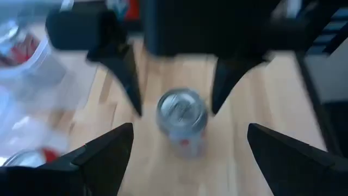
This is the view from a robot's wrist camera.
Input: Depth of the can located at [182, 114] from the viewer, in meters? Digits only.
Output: 0.20
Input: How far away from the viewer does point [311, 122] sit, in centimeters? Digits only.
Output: 30
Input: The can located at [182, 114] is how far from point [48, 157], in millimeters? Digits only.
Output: 159
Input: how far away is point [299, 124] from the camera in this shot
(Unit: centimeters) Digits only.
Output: 30
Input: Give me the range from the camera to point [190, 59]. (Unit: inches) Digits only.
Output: 16
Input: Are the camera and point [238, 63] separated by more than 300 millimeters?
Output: No.
